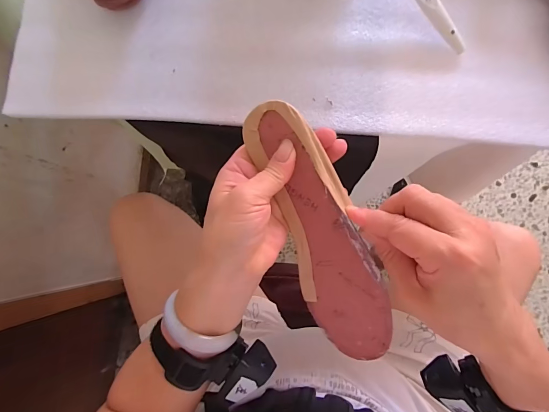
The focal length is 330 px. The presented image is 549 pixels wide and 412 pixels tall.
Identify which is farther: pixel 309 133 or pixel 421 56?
pixel 421 56

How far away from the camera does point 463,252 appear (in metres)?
0.190

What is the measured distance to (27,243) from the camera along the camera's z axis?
593 mm

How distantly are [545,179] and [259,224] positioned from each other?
1.066 metres

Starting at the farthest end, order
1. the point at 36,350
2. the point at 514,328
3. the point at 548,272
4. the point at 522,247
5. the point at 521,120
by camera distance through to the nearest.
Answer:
the point at 548,272 → the point at 36,350 → the point at 522,247 → the point at 521,120 → the point at 514,328

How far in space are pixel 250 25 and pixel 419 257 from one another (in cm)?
24.4

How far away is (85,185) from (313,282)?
2.099 ft

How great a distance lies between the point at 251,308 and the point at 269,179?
0.969ft

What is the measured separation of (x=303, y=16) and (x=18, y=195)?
55.2 centimetres

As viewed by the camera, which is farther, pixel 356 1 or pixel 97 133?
pixel 97 133

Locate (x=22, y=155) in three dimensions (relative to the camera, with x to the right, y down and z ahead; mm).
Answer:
(-428, -86, 553)

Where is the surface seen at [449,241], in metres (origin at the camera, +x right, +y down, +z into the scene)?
(0.104, 0.021, 0.197)

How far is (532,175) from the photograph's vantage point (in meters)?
0.960

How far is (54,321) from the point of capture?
0.689m

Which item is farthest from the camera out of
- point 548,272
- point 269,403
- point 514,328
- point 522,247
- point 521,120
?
point 548,272

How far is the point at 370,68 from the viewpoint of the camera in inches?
11.28

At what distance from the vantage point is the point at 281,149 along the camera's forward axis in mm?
253

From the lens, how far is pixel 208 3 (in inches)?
11.80

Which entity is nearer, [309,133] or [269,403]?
[309,133]

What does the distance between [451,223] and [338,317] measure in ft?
0.438

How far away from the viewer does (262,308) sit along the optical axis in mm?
498

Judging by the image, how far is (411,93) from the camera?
284 mm

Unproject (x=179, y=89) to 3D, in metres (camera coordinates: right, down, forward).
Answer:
(-0.083, -0.102, 0.288)
